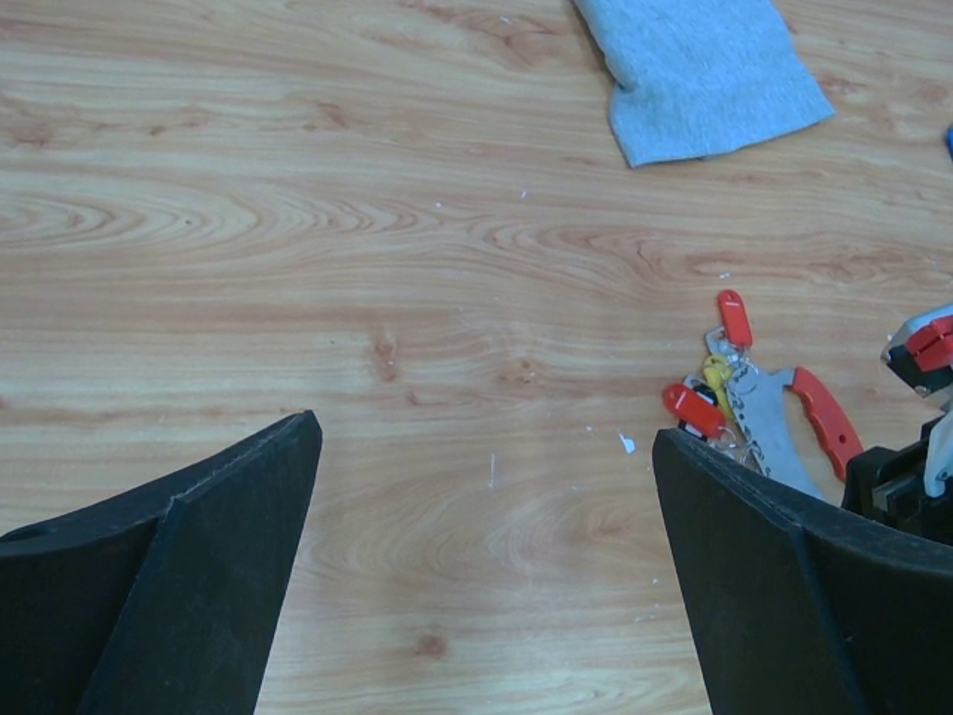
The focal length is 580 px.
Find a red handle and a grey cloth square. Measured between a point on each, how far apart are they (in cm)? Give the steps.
Red handle: pixel (733, 312), depth ≈ 42.8 cm
Grey cloth square: pixel (709, 73), depth ≈ 47.0 cm
Gap in the image plane ≈ 19.9 cm
Depth gap = 47.0 - 42.8 = 4.2 cm
Total distance = √(gap in the image plane² + depth gap²) = √(19.9² + 4.2²) = 20.3 cm
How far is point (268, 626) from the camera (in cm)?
12.0
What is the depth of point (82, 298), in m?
0.333
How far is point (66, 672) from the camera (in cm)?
6.5
